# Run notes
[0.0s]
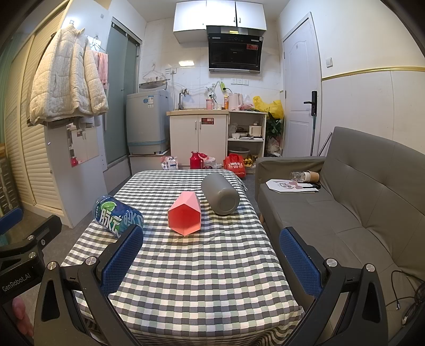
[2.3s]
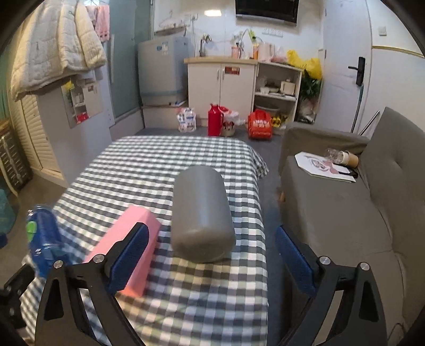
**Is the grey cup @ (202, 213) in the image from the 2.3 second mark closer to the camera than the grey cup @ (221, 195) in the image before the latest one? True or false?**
True

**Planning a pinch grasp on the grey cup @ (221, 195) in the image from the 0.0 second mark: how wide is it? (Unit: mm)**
64 millimeters

